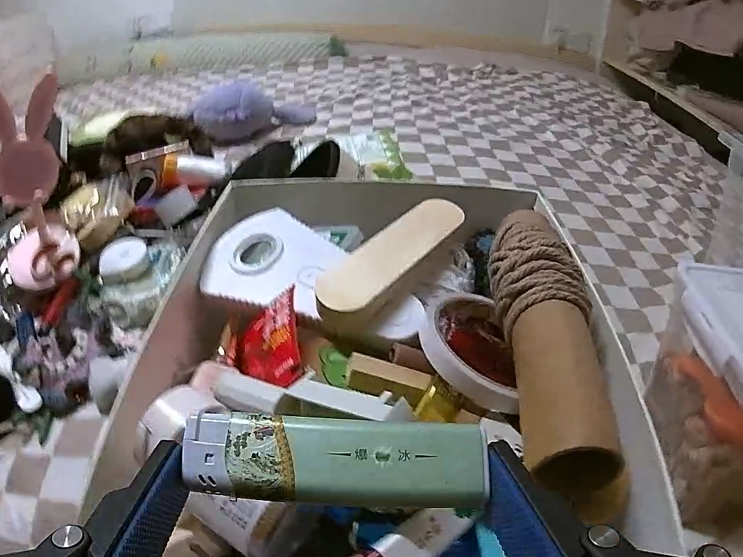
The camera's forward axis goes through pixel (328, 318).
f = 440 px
<question>Camera-frame coordinates of the tape roll (x right, y up, z backward), in cm?</question>
<answer>(6.7, -1.0, -21.9)</answer>
<question>Output the position of the pale green lighter relative to the camera: x, y, z in cm, axes x right, y up, z backward.</question>
<answer>(0.0, -3.0, -10.1)</answer>
<question>Determine the 3D coordinates of the red packet in the camera frame, defined as x right, y up, z backward, and express them in cm.</question>
<answer>(-3.6, -0.5, -24.1)</answer>
<question>Identify the wooden paddle and give its position relative to the camera as x, y, z in cm, using the axes x right, y up, z backward.</question>
<answer>(3.4, 4.6, -25.9)</answer>
<question>Give three numbers, x, y, z, in cm: the position of the cardboard tube relative to the camera, with axes x right, y up, z backward.</question>
<answer>(9.7, -0.4, -18.3)</answer>
